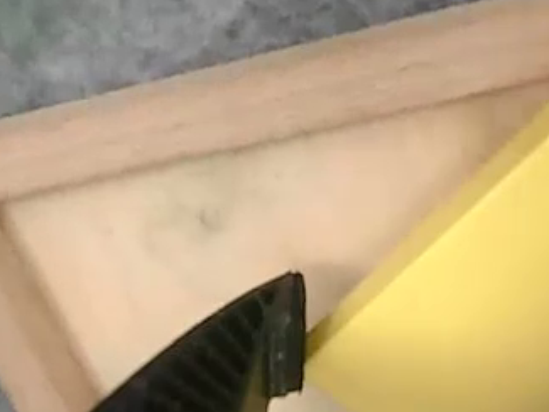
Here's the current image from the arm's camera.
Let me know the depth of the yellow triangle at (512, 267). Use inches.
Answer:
4.1
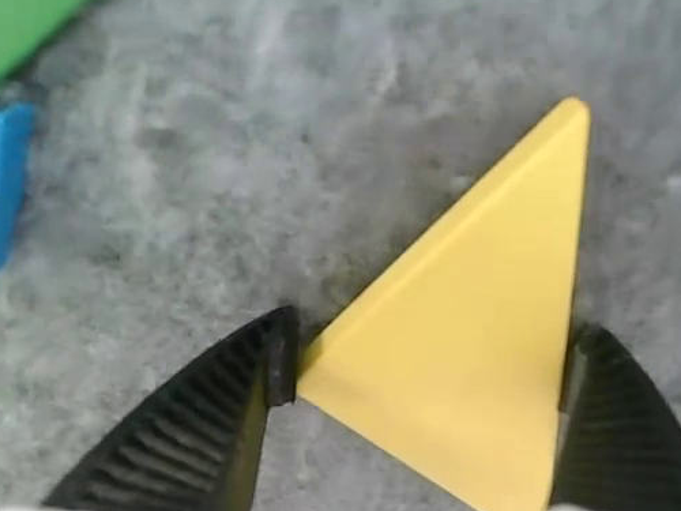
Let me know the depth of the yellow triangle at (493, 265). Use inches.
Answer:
4.1
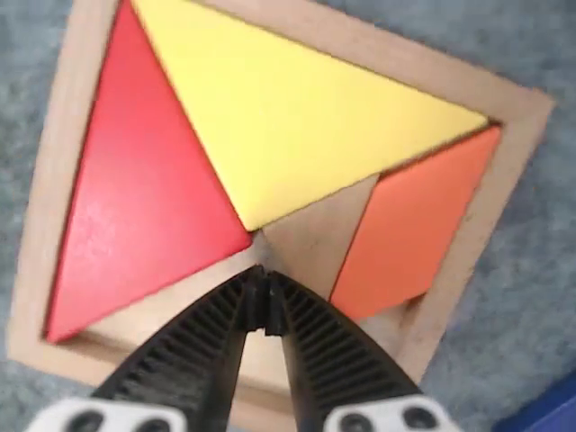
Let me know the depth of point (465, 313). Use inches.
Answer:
5.1
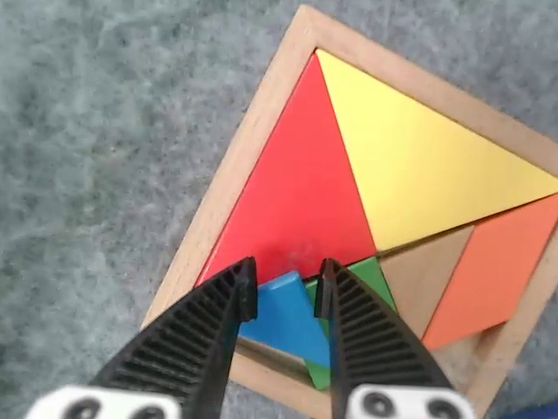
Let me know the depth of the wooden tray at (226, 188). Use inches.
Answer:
5.2
